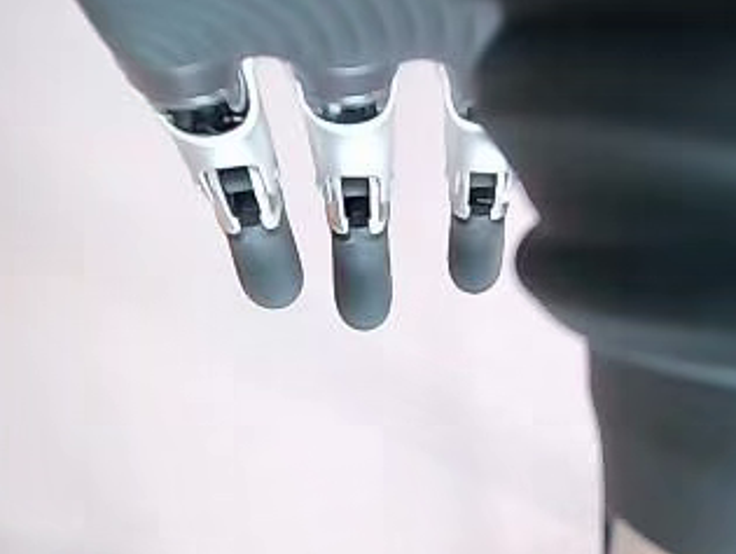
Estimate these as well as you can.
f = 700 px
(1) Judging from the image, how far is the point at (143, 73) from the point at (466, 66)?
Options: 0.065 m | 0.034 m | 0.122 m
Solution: 0.034 m
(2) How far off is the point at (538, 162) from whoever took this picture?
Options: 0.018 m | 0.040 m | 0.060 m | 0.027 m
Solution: 0.060 m
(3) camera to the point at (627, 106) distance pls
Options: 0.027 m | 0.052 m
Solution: 0.052 m
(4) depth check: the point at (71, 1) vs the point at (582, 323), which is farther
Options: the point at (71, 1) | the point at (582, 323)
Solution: the point at (71, 1)
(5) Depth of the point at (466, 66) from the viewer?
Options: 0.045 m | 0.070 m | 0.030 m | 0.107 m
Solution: 0.070 m
